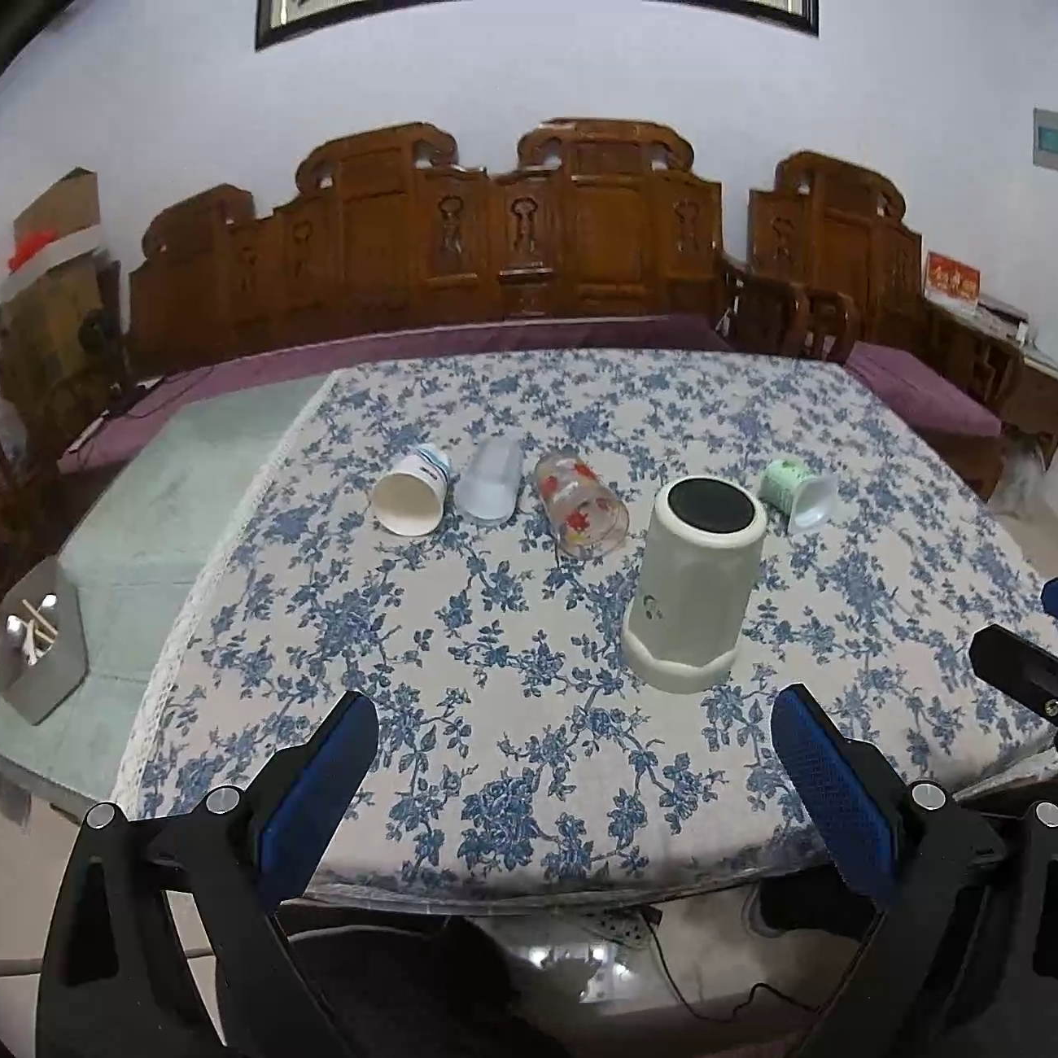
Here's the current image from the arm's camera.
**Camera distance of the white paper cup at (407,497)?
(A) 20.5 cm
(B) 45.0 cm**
B

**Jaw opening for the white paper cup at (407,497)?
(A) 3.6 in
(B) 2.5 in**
A

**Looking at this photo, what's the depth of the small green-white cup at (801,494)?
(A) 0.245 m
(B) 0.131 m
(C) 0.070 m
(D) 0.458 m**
D

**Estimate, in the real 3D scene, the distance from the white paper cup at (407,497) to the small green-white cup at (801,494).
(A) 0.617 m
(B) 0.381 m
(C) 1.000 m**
B

